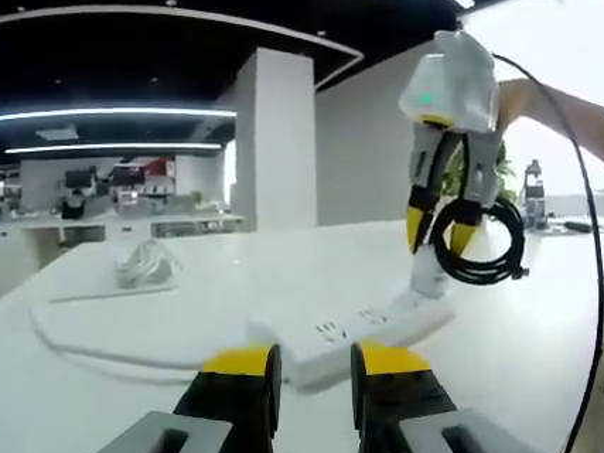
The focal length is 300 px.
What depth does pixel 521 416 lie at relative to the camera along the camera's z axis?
107mm

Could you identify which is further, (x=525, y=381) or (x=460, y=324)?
(x=460, y=324)

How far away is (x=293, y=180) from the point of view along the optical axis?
3037 mm

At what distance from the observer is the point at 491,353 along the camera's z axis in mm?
177

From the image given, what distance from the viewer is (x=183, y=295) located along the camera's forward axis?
0.302 m

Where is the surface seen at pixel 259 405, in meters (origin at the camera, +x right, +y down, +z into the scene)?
(-0.012, 0.049, 0.071)

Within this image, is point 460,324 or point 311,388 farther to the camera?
point 460,324

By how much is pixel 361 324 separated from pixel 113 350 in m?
0.189

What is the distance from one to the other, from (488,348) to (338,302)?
0.513 ft

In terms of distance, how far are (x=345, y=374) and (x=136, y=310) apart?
20.0cm

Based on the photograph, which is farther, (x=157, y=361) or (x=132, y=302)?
(x=132, y=302)

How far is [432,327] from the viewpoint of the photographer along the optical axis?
229 millimetres

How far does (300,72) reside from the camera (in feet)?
9.650

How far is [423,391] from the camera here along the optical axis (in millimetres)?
73

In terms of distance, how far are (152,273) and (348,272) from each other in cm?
26.2

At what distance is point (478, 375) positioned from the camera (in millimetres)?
155

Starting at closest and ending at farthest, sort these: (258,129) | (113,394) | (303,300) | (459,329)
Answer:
(113,394) → (459,329) → (303,300) → (258,129)

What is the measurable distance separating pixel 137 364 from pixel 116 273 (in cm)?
20.9

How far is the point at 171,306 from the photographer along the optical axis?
0.268m

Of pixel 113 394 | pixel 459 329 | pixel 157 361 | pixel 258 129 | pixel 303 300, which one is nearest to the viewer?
pixel 113 394

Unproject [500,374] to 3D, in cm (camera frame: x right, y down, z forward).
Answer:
(13.1, 10.2, 15.0)

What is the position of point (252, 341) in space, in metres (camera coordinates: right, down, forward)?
(-0.038, 0.088, 0.214)

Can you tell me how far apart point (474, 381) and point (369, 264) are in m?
0.299
